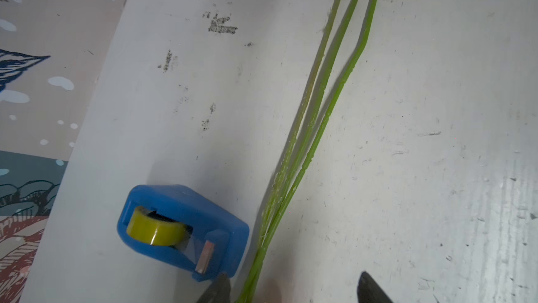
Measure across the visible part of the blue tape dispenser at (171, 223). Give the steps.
True span ≈ 12.2 cm
Endpoints: (126, 202), (241, 257)
Span in the image = √((241 − 126)² + (257 − 202)²) = 127 px
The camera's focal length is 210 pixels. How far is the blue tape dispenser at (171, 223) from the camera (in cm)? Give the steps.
Distance from the camera = focal length × true span / span in the image = 210 × 12.2 / 127 = 20.2 cm
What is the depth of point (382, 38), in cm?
20.1
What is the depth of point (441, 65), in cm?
18.0
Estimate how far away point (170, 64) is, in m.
0.291
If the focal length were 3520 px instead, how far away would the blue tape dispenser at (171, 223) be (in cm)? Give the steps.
Distance from the camera = focal length × true span / span in the image = 3520 × 12.2 / 127 = 338.1 cm
